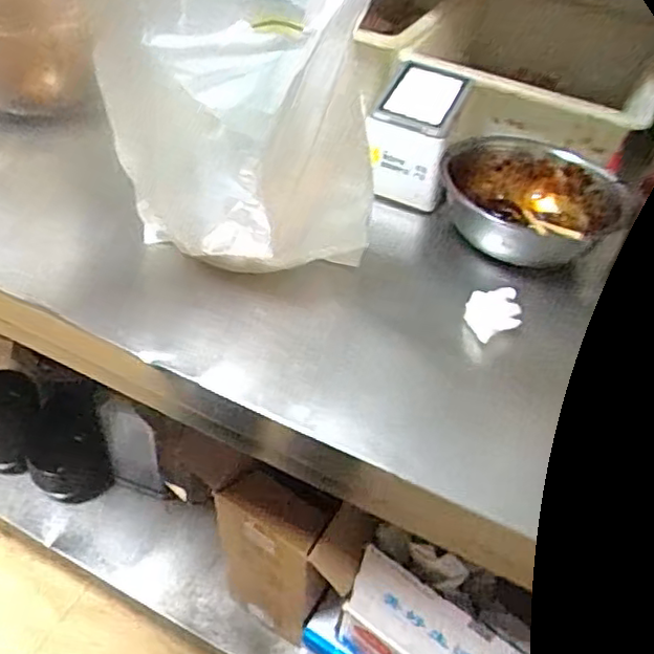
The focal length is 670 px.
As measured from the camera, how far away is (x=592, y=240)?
24.31 inches

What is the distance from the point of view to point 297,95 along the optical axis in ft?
1.383

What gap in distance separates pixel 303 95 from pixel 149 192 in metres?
0.184

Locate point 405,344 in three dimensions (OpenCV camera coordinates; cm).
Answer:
(6.6, 1.5, 56.3)

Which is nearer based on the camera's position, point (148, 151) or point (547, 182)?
point (148, 151)

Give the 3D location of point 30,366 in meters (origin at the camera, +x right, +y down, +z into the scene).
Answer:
(-0.477, 0.063, 1.078)

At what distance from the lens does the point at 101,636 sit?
110.2cm

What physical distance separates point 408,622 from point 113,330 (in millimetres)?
464

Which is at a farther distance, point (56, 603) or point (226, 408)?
point (56, 603)

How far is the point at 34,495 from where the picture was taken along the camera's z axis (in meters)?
1.079

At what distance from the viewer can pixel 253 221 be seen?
498 mm

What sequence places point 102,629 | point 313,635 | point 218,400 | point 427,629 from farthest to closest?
point 102,629 > point 313,635 > point 427,629 > point 218,400

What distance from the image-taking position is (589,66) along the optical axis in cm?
141.1

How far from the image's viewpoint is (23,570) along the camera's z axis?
1.168m

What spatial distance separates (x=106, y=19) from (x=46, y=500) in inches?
33.94

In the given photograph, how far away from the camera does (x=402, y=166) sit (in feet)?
2.299

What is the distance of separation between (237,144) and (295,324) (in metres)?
0.176

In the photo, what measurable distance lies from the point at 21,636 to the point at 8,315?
791 mm

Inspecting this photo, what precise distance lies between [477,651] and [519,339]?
1.127 ft

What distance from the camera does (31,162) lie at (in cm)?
76.2

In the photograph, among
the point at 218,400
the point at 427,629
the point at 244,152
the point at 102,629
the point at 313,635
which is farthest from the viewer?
the point at 102,629

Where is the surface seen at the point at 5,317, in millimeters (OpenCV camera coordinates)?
(-272, -8, 566)

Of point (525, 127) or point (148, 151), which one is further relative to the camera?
point (525, 127)
